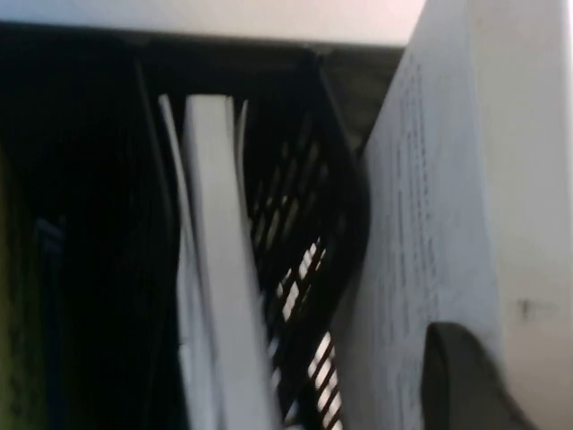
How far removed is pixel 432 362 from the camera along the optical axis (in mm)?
93

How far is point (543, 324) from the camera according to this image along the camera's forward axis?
0.101 meters

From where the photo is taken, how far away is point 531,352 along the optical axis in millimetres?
100

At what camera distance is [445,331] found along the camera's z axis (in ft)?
0.341
